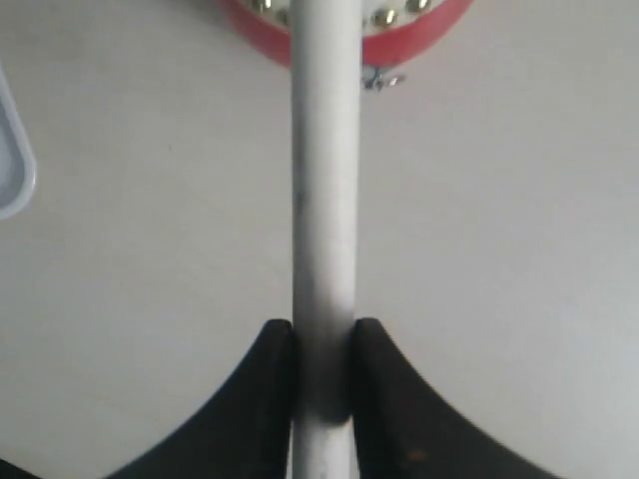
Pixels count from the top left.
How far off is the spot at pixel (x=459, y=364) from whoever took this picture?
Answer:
30.8cm
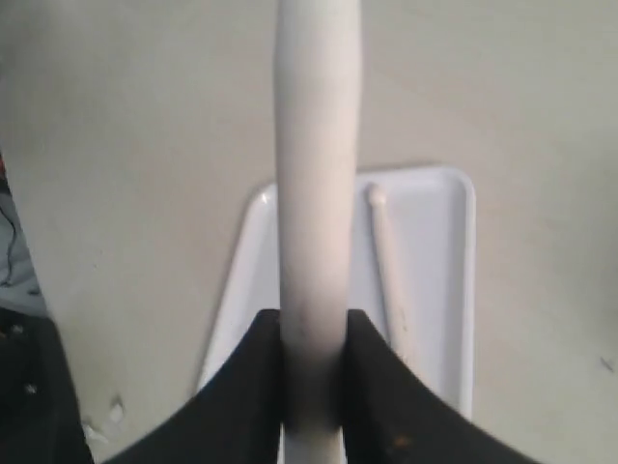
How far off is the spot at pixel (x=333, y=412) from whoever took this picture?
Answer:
9.9cm
